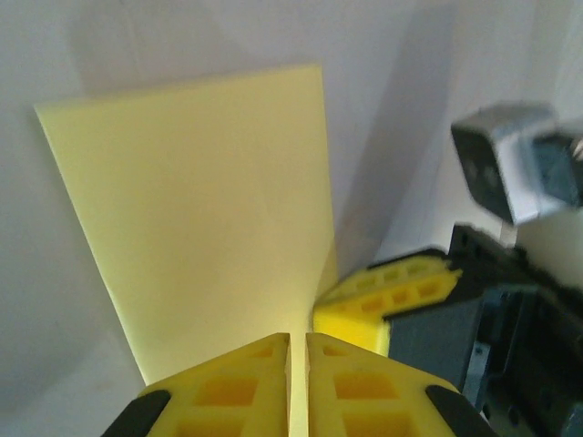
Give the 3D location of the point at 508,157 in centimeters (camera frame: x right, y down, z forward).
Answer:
(7.9, -2.2, 12.9)

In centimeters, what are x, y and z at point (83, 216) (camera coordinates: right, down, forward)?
(-4.8, 0.0, 8.2)

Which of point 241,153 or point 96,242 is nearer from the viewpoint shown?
point 96,242

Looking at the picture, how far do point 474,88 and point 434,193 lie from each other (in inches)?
4.08

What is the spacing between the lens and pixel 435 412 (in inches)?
2.23

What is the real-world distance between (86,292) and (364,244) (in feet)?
0.459

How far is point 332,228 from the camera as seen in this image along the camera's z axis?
16.5cm

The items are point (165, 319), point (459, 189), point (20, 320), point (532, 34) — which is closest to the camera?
point (20, 320)

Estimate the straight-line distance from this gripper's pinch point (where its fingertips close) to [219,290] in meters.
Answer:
0.038

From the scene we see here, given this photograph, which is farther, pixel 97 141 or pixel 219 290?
pixel 219 290

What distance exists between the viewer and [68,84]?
75 mm

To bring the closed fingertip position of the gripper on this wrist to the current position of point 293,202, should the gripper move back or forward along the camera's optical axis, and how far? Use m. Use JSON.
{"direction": "forward", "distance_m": 0.047}

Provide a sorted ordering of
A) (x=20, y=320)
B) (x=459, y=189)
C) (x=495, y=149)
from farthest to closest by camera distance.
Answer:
(x=459, y=189) > (x=495, y=149) > (x=20, y=320)

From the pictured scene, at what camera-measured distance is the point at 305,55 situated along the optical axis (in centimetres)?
13.0

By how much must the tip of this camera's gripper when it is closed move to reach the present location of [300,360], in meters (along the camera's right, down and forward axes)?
(0.001, 0.002, -0.002)

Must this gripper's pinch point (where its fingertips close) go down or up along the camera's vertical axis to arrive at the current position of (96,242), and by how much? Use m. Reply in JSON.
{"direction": "up", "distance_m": 0.029}

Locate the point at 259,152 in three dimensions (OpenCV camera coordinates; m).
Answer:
(-0.011, -0.022, 0.121)

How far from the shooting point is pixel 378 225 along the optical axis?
0.202 m

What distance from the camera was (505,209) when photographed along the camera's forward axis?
0.142m

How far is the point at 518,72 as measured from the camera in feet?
1.348

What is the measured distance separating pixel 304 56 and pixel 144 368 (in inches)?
4.54

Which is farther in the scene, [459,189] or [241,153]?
[459,189]

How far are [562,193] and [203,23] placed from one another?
0.423ft

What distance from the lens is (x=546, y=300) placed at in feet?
0.436

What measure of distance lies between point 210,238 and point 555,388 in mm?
126

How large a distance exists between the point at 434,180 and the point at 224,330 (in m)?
0.196

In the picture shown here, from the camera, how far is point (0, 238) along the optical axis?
71mm
